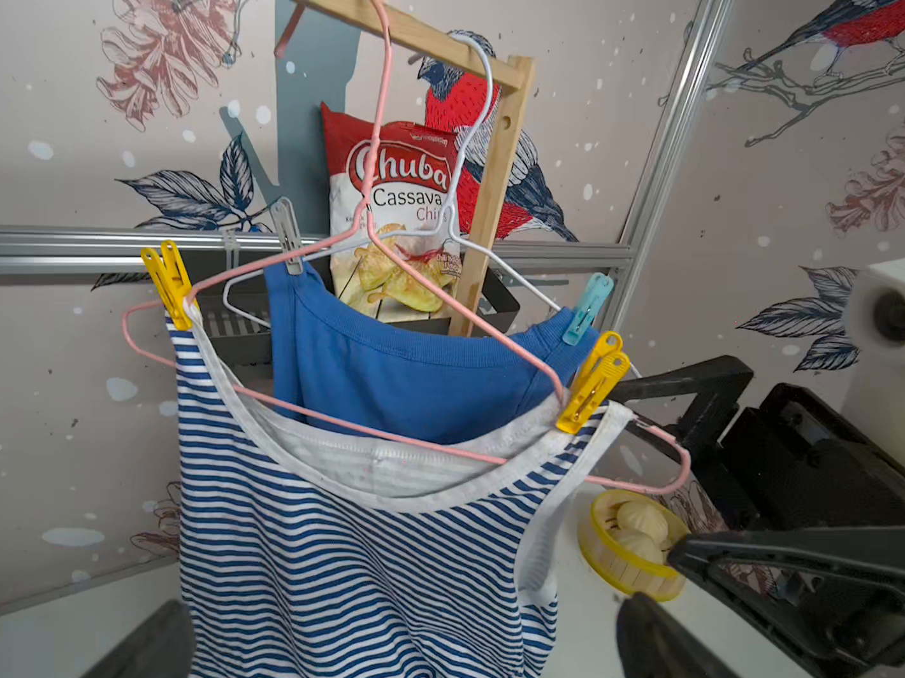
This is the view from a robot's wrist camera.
Which would be closer to the fingertips, the teal clothespin at (x=598, y=290) or the yellow clothespin at (x=607, y=364)?

the yellow clothespin

